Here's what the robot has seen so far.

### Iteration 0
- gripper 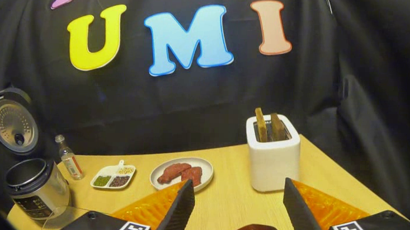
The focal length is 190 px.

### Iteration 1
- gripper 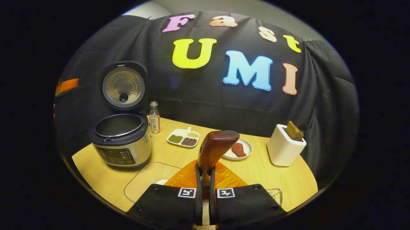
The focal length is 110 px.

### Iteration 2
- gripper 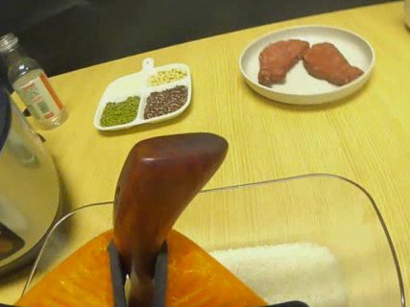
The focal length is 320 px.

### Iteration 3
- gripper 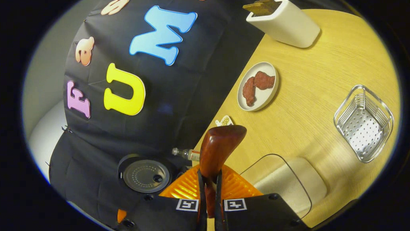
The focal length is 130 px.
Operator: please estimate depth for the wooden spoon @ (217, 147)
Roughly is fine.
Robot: about 82 millimetres
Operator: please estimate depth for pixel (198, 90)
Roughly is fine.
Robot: about 715 millimetres
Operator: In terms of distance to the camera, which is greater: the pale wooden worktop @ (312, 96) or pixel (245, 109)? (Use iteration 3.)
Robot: pixel (245, 109)
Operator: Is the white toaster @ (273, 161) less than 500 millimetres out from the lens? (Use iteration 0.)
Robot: yep
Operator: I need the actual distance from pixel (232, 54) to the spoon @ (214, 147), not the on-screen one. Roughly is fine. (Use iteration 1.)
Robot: about 772 millimetres
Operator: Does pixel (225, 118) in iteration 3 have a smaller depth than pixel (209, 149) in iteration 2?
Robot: nope
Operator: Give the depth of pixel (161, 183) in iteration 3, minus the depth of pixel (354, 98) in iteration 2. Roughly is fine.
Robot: 84 millimetres
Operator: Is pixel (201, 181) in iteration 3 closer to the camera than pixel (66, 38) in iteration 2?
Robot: yep
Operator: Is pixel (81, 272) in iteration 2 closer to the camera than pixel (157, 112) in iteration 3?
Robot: yep
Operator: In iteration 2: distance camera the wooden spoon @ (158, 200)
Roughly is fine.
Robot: about 88 millimetres
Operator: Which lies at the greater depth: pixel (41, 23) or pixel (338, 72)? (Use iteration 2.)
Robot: pixel (41, 23)
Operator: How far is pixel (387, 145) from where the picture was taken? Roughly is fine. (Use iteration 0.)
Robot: about 445 millimetres
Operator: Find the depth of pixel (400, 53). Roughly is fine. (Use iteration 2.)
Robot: about 396 millimetres
